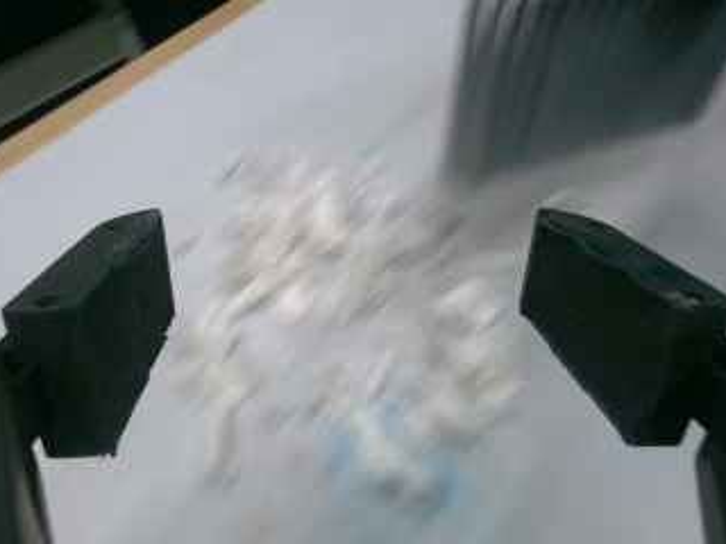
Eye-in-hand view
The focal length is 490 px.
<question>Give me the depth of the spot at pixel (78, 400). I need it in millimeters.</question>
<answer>70 mm from the camera.</answer>
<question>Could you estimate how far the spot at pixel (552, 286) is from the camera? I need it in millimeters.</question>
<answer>98 mm, roughly.</answer>
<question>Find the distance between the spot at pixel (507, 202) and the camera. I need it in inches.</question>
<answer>I'd estimate 11.7 in.</answer>
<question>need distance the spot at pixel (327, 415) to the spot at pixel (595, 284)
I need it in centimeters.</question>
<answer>15.1 cm</answer>
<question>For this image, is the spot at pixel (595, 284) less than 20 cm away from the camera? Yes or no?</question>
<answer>yes</answer>
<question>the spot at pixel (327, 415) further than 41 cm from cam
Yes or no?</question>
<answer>no</answer>
